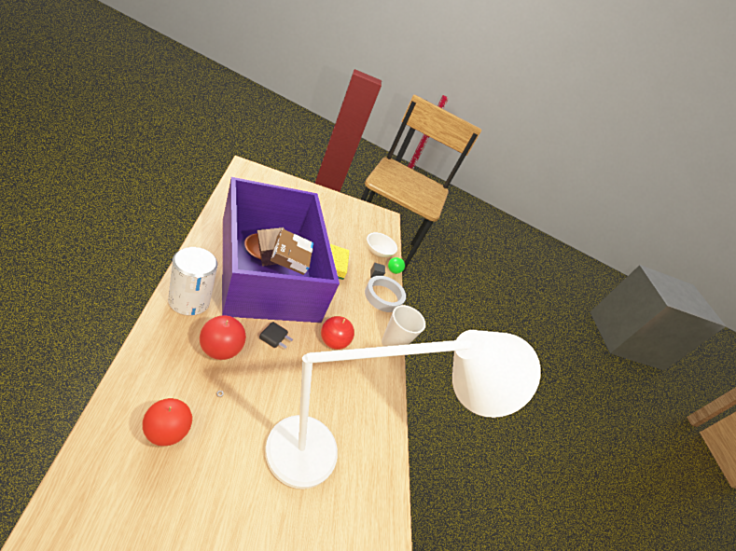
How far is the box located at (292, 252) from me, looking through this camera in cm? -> 88
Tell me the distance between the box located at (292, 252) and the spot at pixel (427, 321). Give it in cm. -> 163
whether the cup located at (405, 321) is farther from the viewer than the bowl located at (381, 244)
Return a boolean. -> false
